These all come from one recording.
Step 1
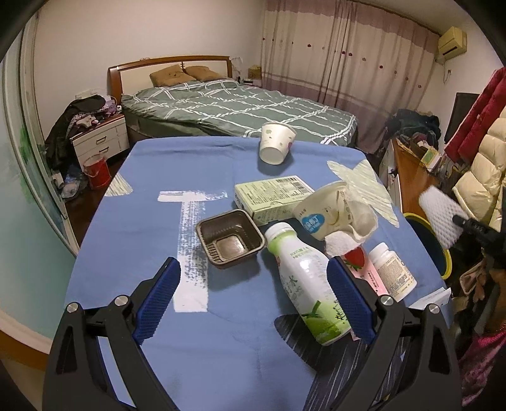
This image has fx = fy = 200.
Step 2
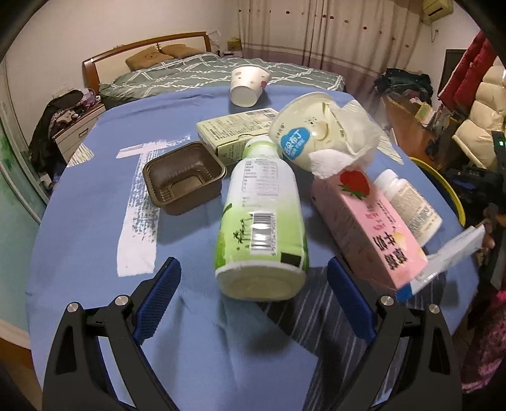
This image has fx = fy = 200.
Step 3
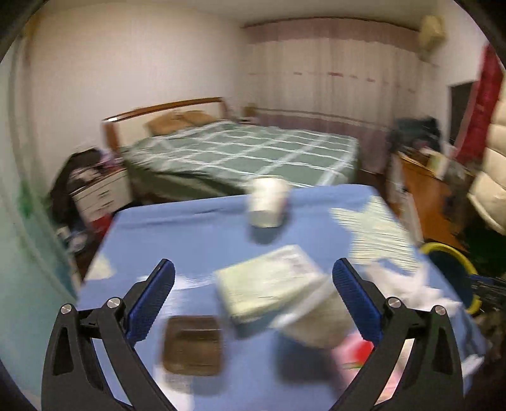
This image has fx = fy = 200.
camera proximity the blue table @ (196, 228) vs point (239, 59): The blue table @ (196, 228)
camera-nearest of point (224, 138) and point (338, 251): Point (338, 251)
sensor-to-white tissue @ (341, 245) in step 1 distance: 204 millimetres
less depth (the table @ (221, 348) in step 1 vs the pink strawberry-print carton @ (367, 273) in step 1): The table
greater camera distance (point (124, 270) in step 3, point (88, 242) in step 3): Point (88, 242) in step 3
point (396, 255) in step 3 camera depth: 274 millimetres
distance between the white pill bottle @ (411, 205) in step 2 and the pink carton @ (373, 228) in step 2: 67 millimetres
